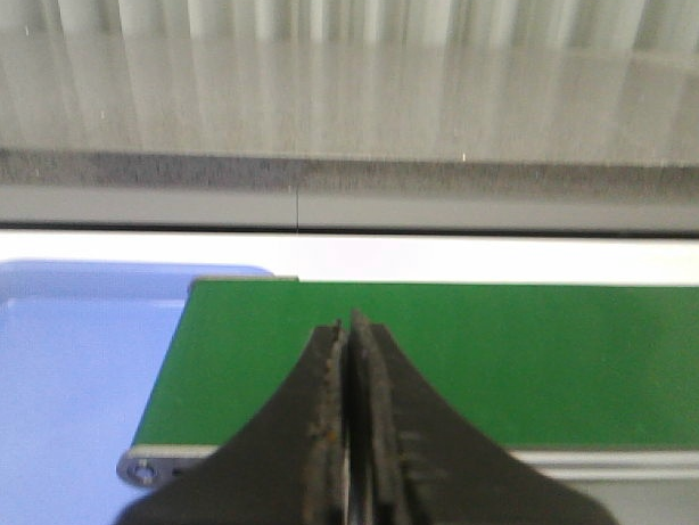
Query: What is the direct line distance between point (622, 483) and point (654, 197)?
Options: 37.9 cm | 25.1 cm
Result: 37.9 cm
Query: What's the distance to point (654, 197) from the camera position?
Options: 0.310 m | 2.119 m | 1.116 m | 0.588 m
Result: 0.588 m
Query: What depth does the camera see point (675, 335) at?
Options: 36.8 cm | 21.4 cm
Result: 36.8 cm
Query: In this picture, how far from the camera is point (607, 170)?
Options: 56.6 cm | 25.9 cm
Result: 56.6 cm
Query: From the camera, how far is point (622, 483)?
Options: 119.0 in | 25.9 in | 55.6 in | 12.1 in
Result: 12.1 in
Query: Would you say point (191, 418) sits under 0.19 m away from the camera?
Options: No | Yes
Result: No
